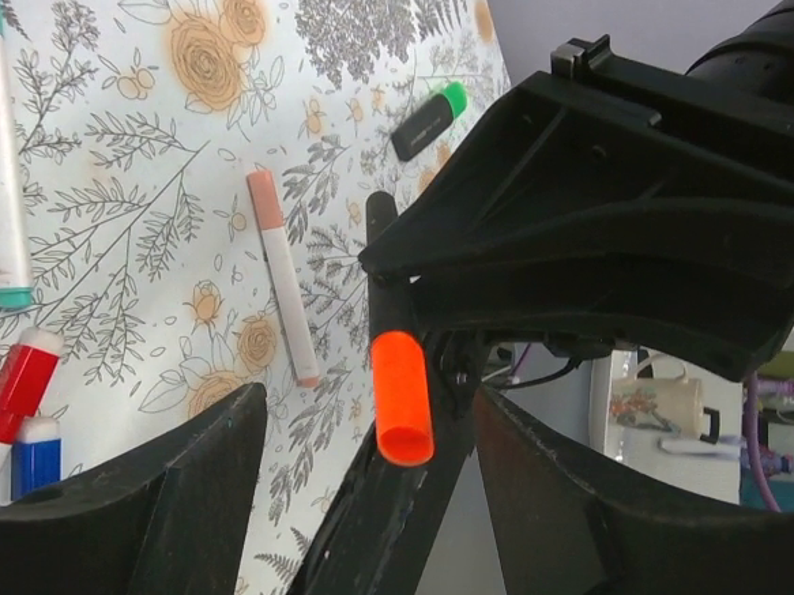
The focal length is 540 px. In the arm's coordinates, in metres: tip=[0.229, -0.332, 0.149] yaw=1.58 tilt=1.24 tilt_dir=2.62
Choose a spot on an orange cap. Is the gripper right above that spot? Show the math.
Orange cap: at (403, 418)
Spot straight below the gripper: (117, 386)
Offset right in the image ≈ 0.006 m
Offset up in the image ≈ -0.006 m
Image right, in the arm's axes = (cos(yaw), sin(yaw)) = (cos(1.58), sin(1.58)) = (-0.009, 1.000)
Image up, in the arm's axes = (-sin(yaw), cos(yaw)) = (-1.000, -0.009)
Move = offset right × image right + offset up × image up = 0.006 × (-0.009, 1.000) + (-0.006) × (-1.000, -0.009) = (0.006, 0.006) m
Goal = tip + move = (0.229, -0.332) + (0.006, 0.006) = (0.235, -0.326) m
Distance to move = √(0.006² + 0.006²) = 0.008 m
Lined up (within 0.02 m)? 0.008 < 0.02, so yes
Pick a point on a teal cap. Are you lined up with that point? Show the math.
Teal cap: at (10, 298)
Spot straight below the gripper: (117, 386)
Offset right in the image ≈ -0.045 m
Offset up in the image ≈ 0.031 m
Image right, in the arm's axes = (cos(yaw), sin(yaw)) = (cos(1.58), sin(1.58)) = (-0.009, 1.000)
Image up, in the arm's axes = (-sin(yaw), cos(yaw)) = (-1.000, -0.009)
Move = offset right × image right + offset up × image up = -0.045 × (-0.009, 1.000) + 0.031 × (-1.000, -0.009) = (-0.031, -0.045) m
Goal = tip + move = (0.229, -0.332) + (-0.031, -0.045) = (0.198, -0.377) m
Distance to move = √((-0.031)² + (-0.045)²) = 0.055 m
Lined up (within 0.02 m)? 0.055 ≥ 0.02, so no
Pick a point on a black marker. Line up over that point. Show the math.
Black marker: at (425, 125)
Spot straight below the gripper: (117, 386)
Offset right in the image ≈ 0.221 m
Offset up in the image ≈ 0.192 m
Image right, in the arm's axes = (cos(yaw), sin(yaw)) = (cos(1.58), sin(1.58)) = (-0.009, 1.000)
Image up, in the arm's axes = (-sin(yaw), cos(yaw)) = (-1.000, -0.009)
Move = offset right × image right + offset up × image up = 0.221 × (-0.009, 1.000) + 0.192 × (-1.000, -0.009) = (-0.194, 0.219) m
Goal = tip + move = (0.229, -0.332) + (-0.194, 0.219) = (0.035, -0.113) m
Distance to move = √((-0.194)² + 0.219²) = 0.293 m
Lined up before moving (within 0.02 m)? 0.293 ≥ 0.02, so no
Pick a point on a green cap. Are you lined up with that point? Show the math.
Green cap: at (455, 91)
Spot straight below the gripper: (117, 386)
Offset right in the image ≈ 0.263 m
Offset up in the image ≈ 0.237 m
Image right, in the arm's axes = (cos(yaw), sin(yaw)) = (cos(1.58), sin(1.58)) = (-0.009, 1.000)
Image up, in the arm's axes = (-sin(yaw), cos(yaw)) = (-1.000, -0.009)
Move = offset right × image right + offset up × image up = 0.263 × (-0.009, 1.000) + 0.237 × (-1.000, -0.009) = (-0.239, 0.261) m
Goal = tip + move = (0.229, -0.332) + (-0.239, 0.261) = (-0.010, -0.071) m
Distance to move = √((-0.239)² + 0.261²) = 0.354 m
Lined up (within 0.02 m)? 0.354 ≥ 0.02, so no
